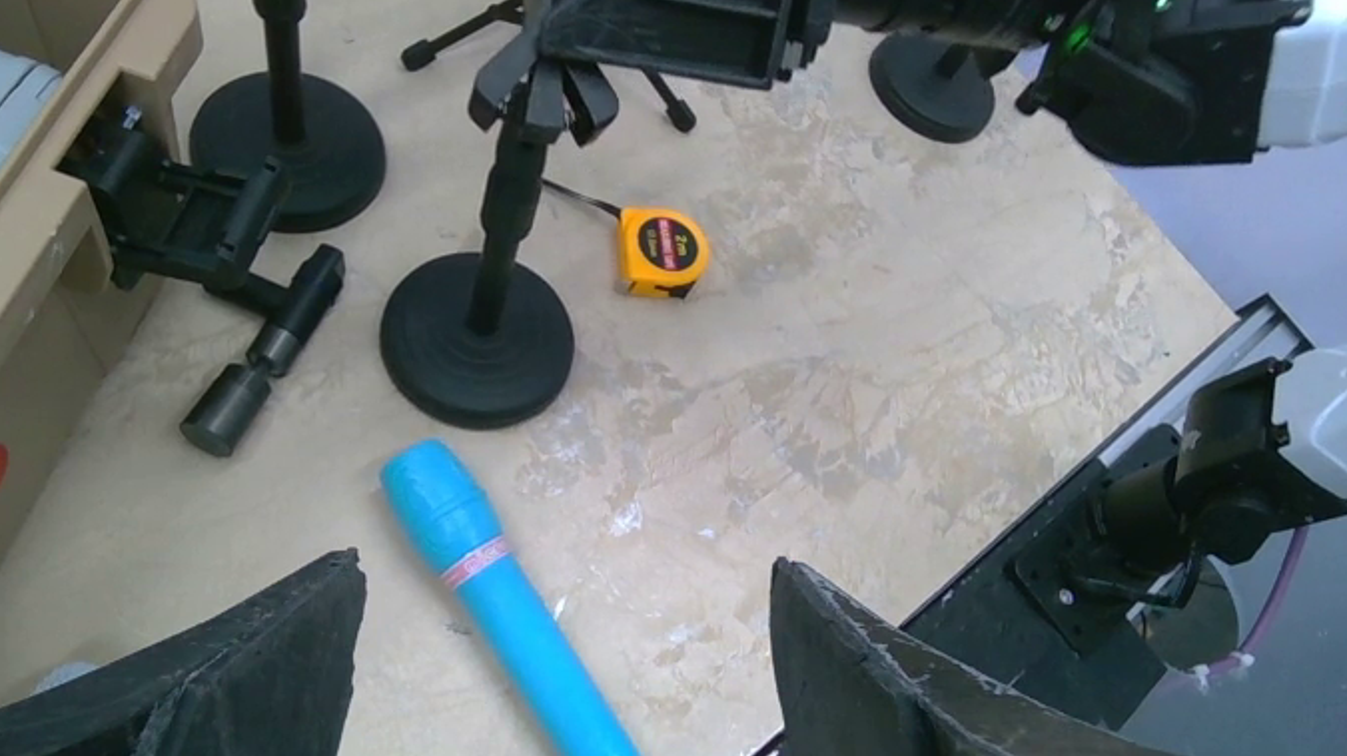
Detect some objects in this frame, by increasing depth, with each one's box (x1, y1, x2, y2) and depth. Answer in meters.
- black round-base stand: [379, 118, 575, 429]; 0.478 m
- yellow tape measure: [543, 180, 710, 299]; 0.534 m
- black round-base stand: [870, 34, 1012, 144]; 0.682 m

